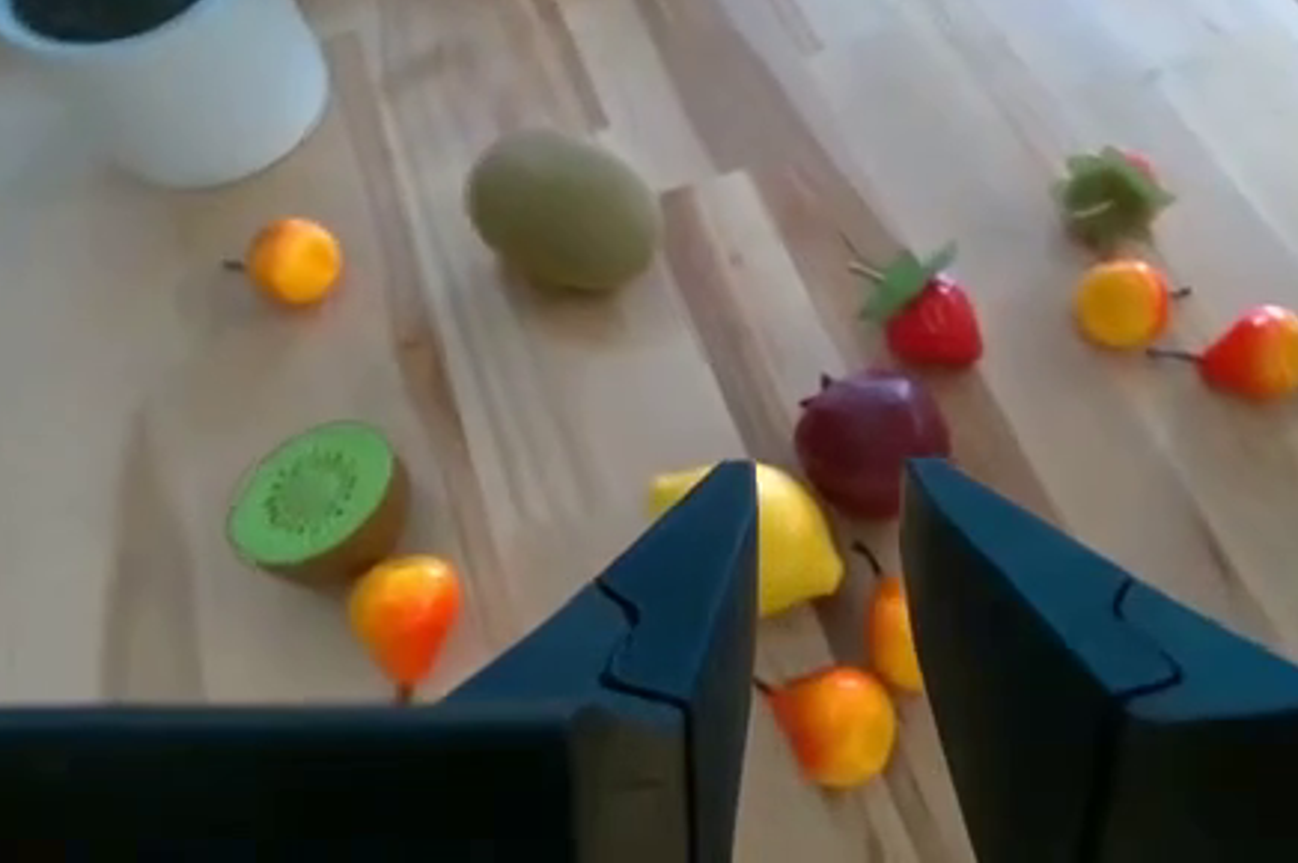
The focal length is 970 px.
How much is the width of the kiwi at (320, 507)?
about 51 millimetres
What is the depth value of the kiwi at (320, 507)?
about 285 millimetres
